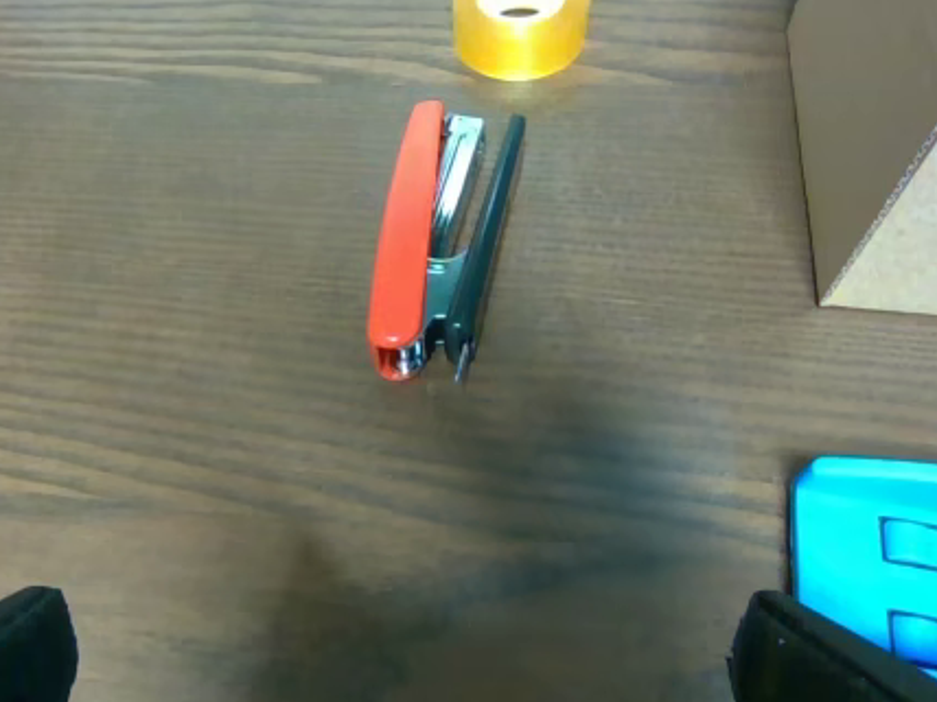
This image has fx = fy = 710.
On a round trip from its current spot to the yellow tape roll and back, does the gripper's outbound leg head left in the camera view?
no
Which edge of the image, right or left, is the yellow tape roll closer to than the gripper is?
right
